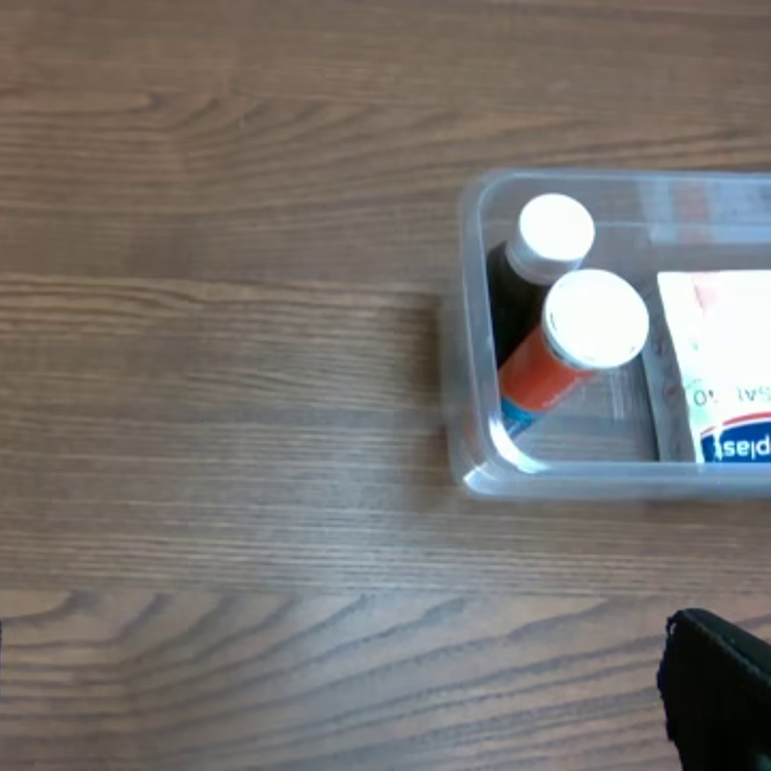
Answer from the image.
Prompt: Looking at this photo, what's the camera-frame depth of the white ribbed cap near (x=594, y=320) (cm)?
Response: 22.3

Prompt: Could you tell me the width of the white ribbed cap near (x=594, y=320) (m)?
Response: 0.034

